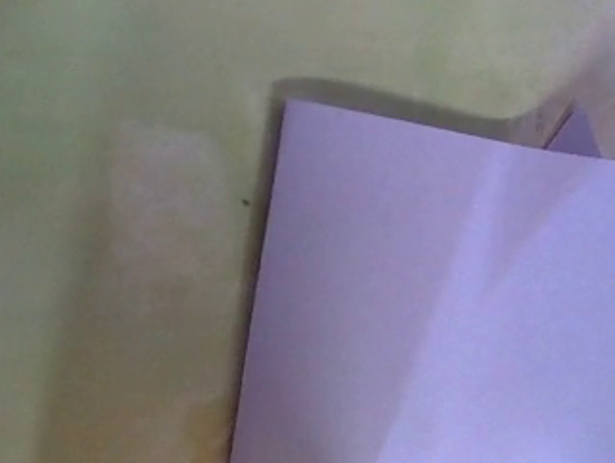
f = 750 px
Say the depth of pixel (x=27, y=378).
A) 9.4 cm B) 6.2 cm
B)
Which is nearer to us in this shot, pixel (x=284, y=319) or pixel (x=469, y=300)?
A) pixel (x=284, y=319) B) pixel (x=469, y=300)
A)
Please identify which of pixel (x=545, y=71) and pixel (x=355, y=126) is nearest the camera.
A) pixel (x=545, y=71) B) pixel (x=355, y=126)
B)
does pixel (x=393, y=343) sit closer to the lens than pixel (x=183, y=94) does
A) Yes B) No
B)
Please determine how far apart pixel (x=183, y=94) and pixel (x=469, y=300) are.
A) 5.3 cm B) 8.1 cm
A)
